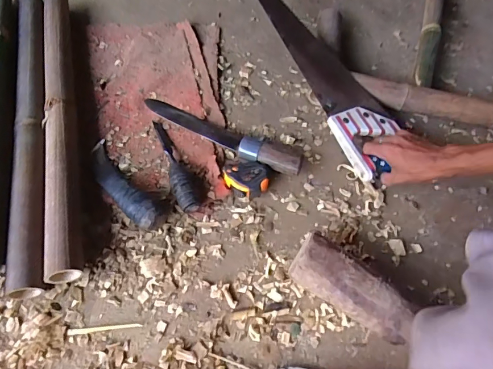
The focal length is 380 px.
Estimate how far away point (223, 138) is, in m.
0.679
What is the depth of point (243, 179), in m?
0.632
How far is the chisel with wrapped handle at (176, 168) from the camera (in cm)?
66.1
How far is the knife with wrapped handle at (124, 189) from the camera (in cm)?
63.6
